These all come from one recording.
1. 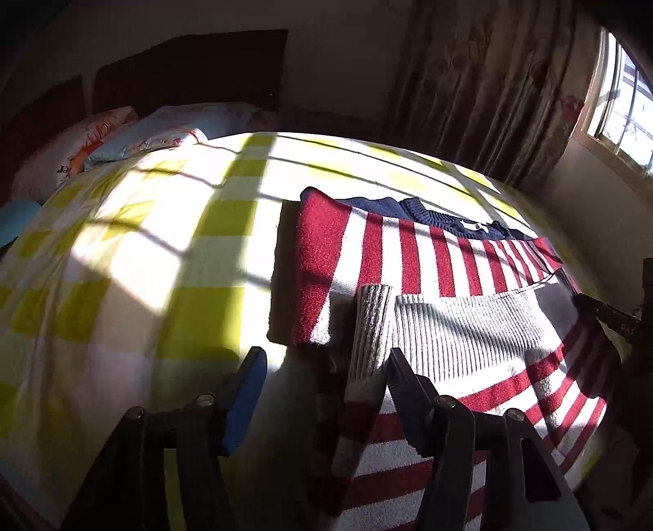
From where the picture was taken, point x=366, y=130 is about 138.4 cm away.
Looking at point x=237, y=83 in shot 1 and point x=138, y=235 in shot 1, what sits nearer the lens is point x=138, y=235 in shot 1.
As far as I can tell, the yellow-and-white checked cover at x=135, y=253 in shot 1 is 16.7 cm from the camera.
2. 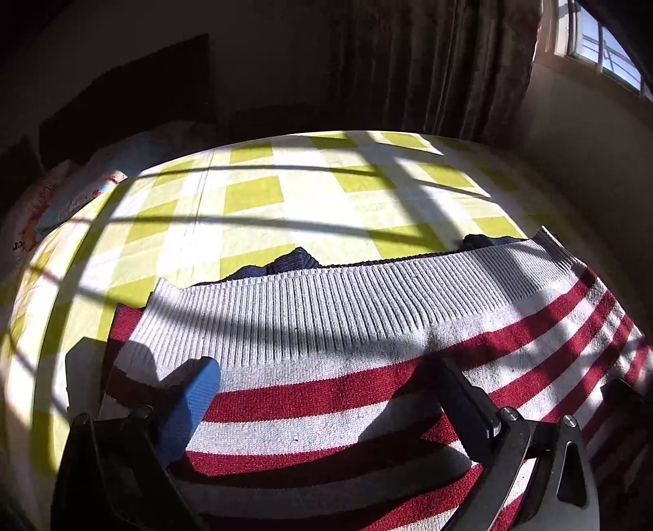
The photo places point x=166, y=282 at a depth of 14.0 cm.
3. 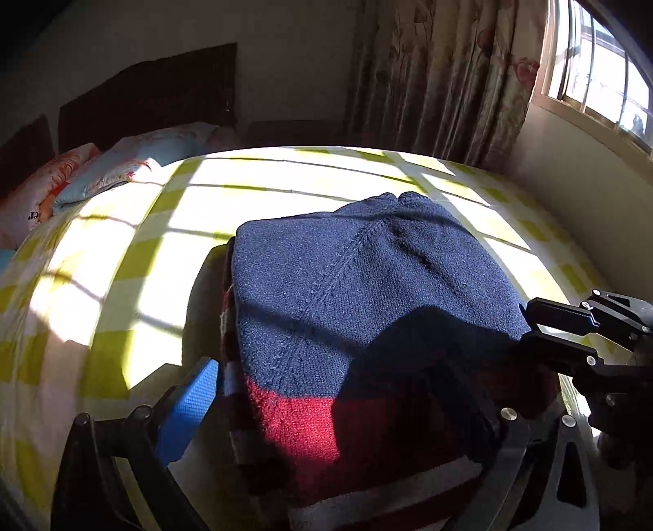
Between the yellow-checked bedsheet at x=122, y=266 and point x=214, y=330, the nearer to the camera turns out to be point x=214, y=330.
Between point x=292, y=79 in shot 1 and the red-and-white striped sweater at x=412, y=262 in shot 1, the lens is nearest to the red-and-white striped sweater at x=412, y=262 in shot 1.
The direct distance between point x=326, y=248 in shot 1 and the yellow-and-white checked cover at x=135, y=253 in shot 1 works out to 15.9 cm.
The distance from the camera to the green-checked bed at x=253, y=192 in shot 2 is 23.1 cm.
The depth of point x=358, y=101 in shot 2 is 98.3 cm.
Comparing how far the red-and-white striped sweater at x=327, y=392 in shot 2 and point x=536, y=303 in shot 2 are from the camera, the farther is point x=536, y=303 in shot 2.
